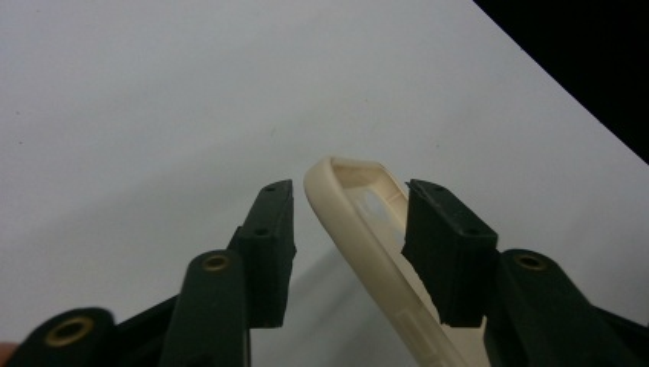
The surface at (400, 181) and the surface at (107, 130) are 20.9 centimetres apart.
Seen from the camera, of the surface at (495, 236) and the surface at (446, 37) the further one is the surface at (446, 37).
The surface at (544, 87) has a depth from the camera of 38.1 centimetres.
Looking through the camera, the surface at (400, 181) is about 26.6 centimetres away.
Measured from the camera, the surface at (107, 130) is 21.0 centimetres away.
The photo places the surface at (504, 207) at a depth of 29.0 centimetres.
